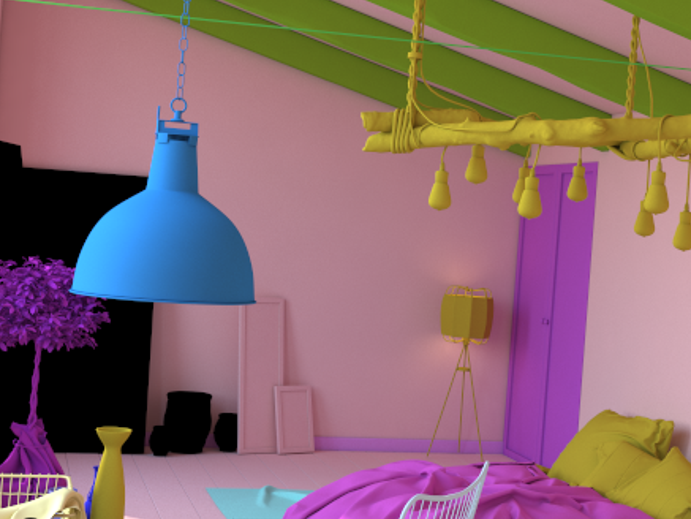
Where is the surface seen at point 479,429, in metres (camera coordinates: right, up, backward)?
(1.20, -1.51, -12.44)

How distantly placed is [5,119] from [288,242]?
2470 millimetres

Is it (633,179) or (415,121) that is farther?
(633,179)

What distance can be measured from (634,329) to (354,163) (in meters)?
3.20

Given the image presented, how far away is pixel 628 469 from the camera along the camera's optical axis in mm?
8731

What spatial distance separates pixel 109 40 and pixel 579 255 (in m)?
4.18

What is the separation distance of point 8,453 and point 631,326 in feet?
17.1

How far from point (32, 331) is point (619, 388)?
20.5 feet

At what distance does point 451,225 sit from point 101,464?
7.76 meters

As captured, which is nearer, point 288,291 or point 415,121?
point 415,121

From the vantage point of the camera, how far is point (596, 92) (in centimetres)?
869

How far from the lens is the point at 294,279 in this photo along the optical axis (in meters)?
12.0

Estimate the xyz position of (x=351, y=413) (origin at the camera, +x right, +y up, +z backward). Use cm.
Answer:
(6, -133, -1217)

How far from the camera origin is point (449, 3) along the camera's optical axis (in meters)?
8.38

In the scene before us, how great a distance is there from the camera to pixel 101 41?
1157 cm

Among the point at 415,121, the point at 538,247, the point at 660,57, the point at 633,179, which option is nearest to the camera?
the point at 415,121

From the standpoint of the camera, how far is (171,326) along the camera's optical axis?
38.7 ft

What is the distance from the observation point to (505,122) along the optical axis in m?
5.86

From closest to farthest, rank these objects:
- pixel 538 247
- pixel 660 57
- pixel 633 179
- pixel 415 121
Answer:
pixel 415 121 → pixel 660 57 → pixel 633 179 → pixel 538 247

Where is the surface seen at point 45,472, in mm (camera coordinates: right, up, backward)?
(-987, -703, -4798)

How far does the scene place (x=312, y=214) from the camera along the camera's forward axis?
12014 mm

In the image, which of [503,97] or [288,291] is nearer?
[503,97]

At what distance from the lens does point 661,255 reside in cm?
960
